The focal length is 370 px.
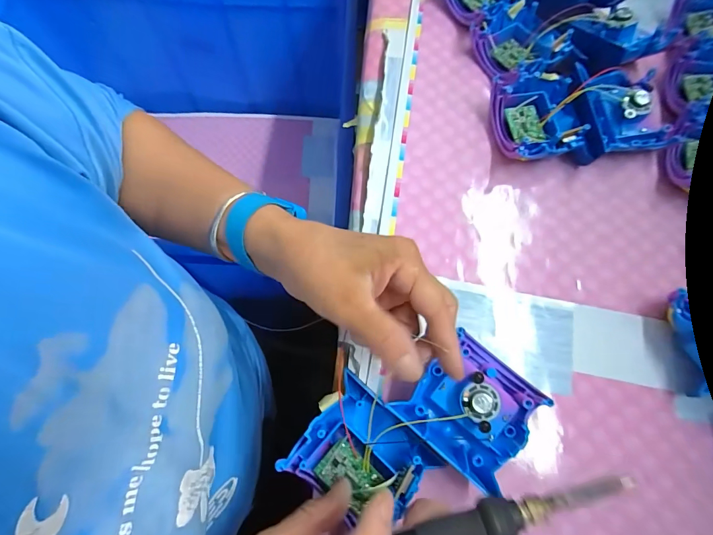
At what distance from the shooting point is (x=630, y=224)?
1.115ft

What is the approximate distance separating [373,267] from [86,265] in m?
0.15

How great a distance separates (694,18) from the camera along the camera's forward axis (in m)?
0.39

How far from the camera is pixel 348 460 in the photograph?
0.858ft

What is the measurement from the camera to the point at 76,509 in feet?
0.57

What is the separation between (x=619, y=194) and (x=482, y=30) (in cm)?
21.3

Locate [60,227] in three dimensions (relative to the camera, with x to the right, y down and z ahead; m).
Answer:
(-0.144, -0.019, 0.179)

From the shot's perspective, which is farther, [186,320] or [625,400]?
[625,400]

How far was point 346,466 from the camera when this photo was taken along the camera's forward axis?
260 millimetres

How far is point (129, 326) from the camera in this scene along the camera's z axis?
19.8 cm

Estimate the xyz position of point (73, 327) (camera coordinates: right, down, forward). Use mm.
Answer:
(-133, 28, 173)

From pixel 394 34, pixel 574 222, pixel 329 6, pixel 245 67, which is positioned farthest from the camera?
pixel 245 67

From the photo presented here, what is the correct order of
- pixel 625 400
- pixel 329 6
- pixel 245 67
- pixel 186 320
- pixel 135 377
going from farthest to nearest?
pixel 245 67 > pixel 329 6 > pixel 625 400 > pixel 186 320 > pixel 135 377

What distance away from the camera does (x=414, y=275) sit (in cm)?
23.3

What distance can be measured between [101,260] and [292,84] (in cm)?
69.8

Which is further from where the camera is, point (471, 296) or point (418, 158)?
point (418, 158)

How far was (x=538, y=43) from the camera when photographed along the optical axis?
1.197 feet

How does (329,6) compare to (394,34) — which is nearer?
(394,34)

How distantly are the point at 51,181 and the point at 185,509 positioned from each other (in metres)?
0.20

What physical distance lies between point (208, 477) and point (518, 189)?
34.9cm

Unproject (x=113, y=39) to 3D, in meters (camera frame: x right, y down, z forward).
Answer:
(-0.456, -0.429, 0.693)

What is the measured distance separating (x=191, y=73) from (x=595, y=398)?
2.887ft

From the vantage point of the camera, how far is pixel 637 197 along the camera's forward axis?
0.35m
